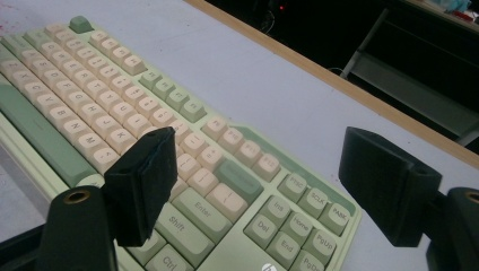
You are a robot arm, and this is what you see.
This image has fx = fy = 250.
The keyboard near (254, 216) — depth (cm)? 17.8cm from the camera.
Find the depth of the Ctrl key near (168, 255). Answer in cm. Somewhere near 14.3cm.
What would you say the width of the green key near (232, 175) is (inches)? 0.6in wide.
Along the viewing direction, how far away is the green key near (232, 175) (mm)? 187mm or so.
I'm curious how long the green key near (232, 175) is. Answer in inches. close to 1.4in
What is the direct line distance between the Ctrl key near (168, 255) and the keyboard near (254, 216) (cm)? Somewhere around 6.4cm.
